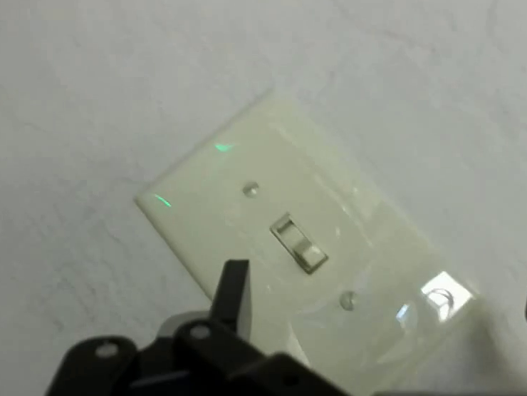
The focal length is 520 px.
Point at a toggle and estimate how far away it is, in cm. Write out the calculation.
Pixel: (303, 245)
Opposite edges: (276, 220), (318, 266)
Span in the image = √((318 − 276)² + (266 − 220)²) = 62 px
True span ≈ 2.5 cm
Distance = focal length × true span / span in the image = 520 × 2.5 / 62 = 21.0 cm
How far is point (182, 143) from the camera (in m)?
0.226
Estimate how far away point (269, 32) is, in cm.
23.9
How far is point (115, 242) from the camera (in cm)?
21.5
